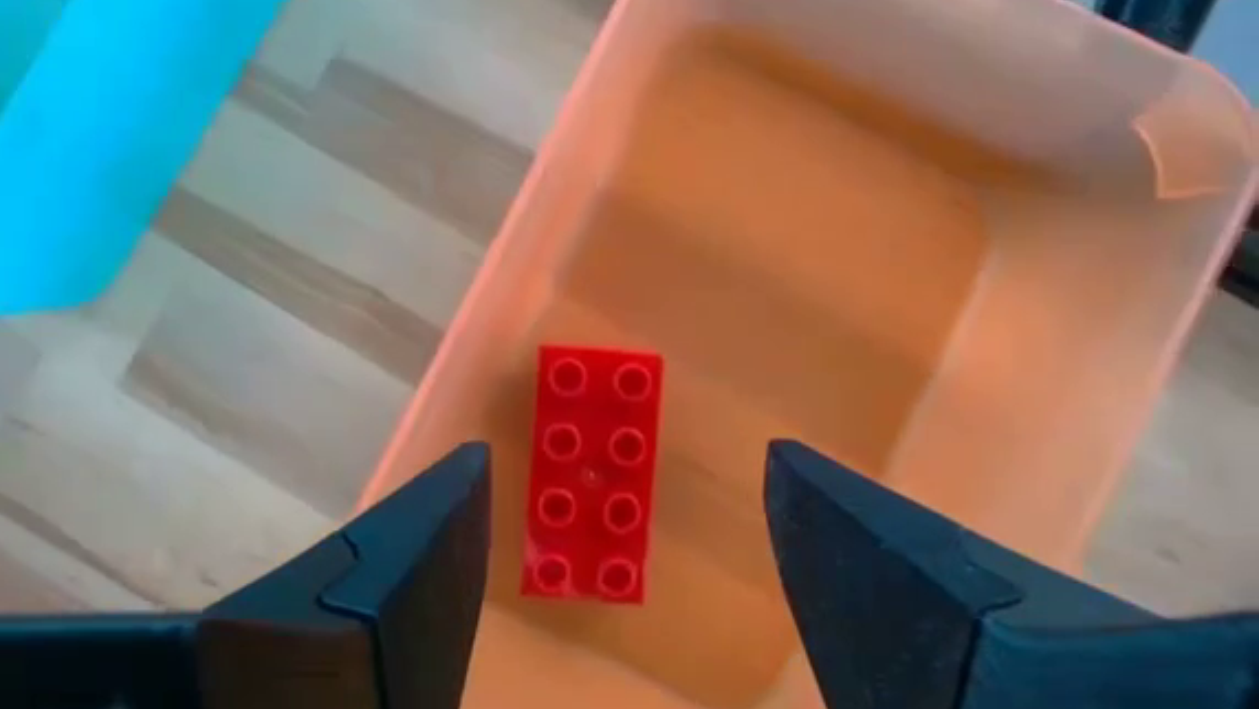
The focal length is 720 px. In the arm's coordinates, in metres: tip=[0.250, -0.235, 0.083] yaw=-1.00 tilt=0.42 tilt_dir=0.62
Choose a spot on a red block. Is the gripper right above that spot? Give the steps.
Red block: pixel (601, 386)
Going straight down, the gripper lands at: (619, 438)
Error right in the image ≈ -0.004 m
Error up in the image ≈ 0.014 m
Image right, in the arm's axes = (cos(yaw), sin(yaw)) = (cos(-1.00), sin(-1.00)) = (0.540, -0.841)
Image up, in the arm's axes = (-sin(yaw), cos(yaw)) = (0.841, 0.540)
Move = error right × image right + error up × image up = -0.004 × (0.540, -0.841) + 0.014 × (0.841, 0.540) = (0.010, 0.011) m
New position = tip + move = (0.250, -0.235) + (0.010, 0.011) = (0.260, -0.224) m
Distance to move = √(0.010² + 0.011²) = 0.015 m
Lined up (within 0.02 m)? 0.015 < 0.02, so yes
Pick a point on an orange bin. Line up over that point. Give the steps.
Orange bin: pixel (885, 199)
Going straight down, the gripper lands at: (619, 438)
Error right in the image ≈ 0.077 m
Error up in the image ≈ 0.066 m
Image right, in the arm's axes = (cos(yaw), sin(yaw)) = (cos(-1.00), sin(-1.00)) = (0.540, -0.841)
Image up, in the arm's axes = (-sin(yaw), cos(yaw)) = (0.841, 0.540)
Move = error right × image right + error up × image up = 0.077 × (0.540, -0.841) + 0.066 × (0.841, 0.540) = (0.097, -0.029) m
New position = tip + move = (0.250, -0.235) + (0.097, -0.029) = (0.347, -0.264) m
Distance to move = √(0.097² + (-0.029)²) = 0.101 m
Already lined up (within 0.02 m)? 0.101 ≥ 0.02, so no
